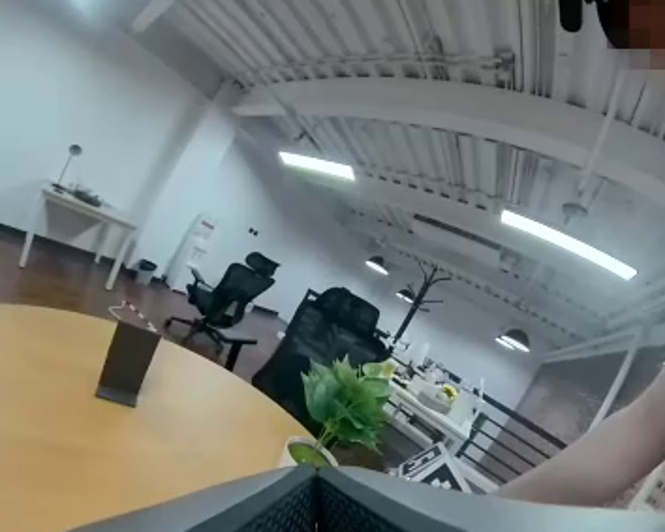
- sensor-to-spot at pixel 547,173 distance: 7.6 feet
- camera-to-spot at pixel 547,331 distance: 14.9 feet
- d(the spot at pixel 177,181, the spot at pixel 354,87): 8.0 feet
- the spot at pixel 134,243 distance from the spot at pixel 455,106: 12.6 feet
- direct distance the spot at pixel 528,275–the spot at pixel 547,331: 5.6 feet
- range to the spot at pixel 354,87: 8.4 feet
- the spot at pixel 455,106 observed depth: 6.5 feet
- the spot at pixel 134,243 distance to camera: 10.8 feet
